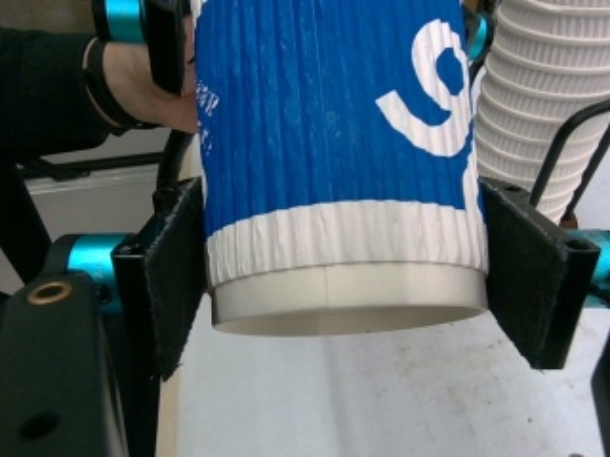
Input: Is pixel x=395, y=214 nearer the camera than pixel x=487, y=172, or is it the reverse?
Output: pixel x=395, y=214
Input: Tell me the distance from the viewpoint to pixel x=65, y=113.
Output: 29.3 centimetres
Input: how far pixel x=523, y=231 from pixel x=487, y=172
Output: 21.1 centimetres
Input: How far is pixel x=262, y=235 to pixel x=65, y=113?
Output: 28.0 centimetres
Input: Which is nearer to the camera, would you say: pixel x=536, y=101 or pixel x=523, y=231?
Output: pixel x=523, y=231
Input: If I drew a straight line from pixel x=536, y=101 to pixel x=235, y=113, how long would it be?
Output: 21.3 centimetres
